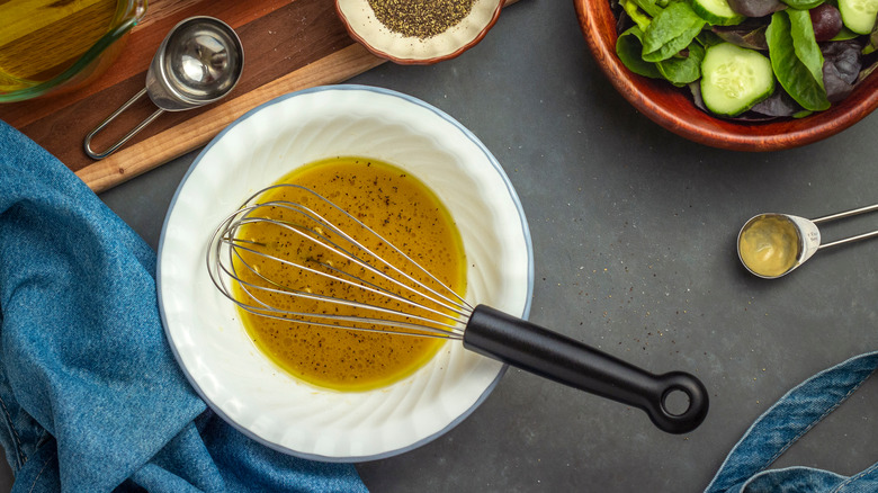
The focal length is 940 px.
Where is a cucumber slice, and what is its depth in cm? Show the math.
Pixel: (734, 79)
Endpoints: (701, 87), (771, 70)
Apparent size = sqrt((771 - 701)^2 + (87 - 70)^2) = 72 px
Real size ≈ 3.5 cm
Depth = focal length * real size / apparent size = 940 * 3.5 / 72 = 45.7 cm
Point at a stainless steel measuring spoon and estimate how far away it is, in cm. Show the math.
Pixel: (185, 73)
Endpoints: (88, 154), (234, 32)
Apparent size = sqrt((234 - 88)^2 + (154 - 32)^2) = 190 px
Real size ≈ 9.7 cm
Depth = focal length * real size / apparent size = 940 * 9.7 / 190 = 48.0 cm
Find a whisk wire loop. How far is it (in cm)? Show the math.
Pixel: (333, 243)
Endpoints: (214, 234), (468, 317)
Apparent size = sqrt((468 - 214)^2 + (317 - 234)^2) = 267 px
Real size ≈ 13.6 cm
Depth = focal length * real size / apparent size = 940 * 13.6 / 267 = 47.9 cm
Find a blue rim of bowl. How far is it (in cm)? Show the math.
Pixel: (162, 247)
Endpoints: (247, 436), (439, 111)
Apparent size = sqrt((439 - 247)^2 + (436 - 111)^2) = 377 px
Real size ≈ 18.0 cm
Depth = focal length * real size / apparent size = 940 * 18.0 / 377 = 44.9 cm
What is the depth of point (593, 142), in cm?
49.7
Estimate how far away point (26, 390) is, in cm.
45.1
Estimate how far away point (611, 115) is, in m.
0.50
